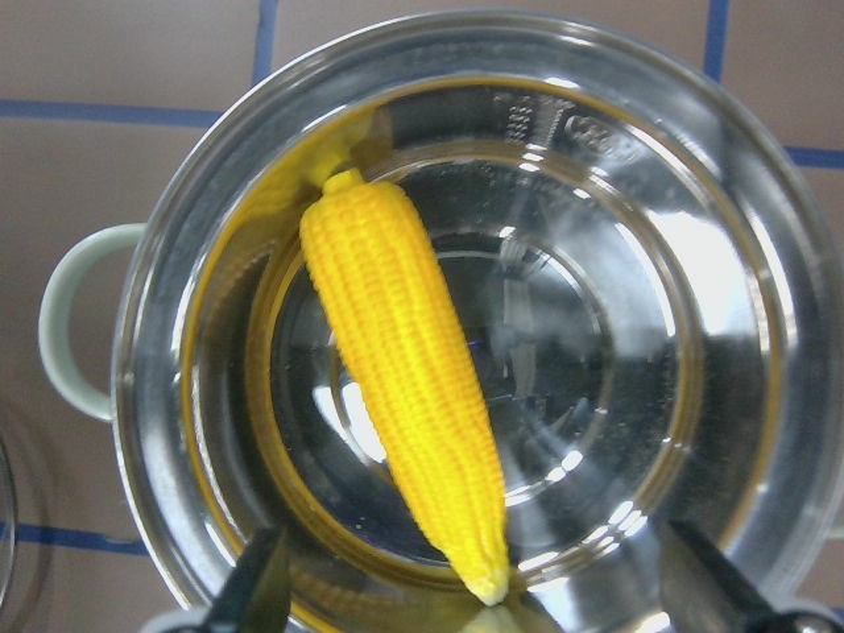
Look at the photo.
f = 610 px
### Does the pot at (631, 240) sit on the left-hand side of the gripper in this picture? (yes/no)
no

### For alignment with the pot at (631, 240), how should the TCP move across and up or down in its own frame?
right: 3in, up: 3in

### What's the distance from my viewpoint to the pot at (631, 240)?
about 11in

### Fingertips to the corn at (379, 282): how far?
about 4in

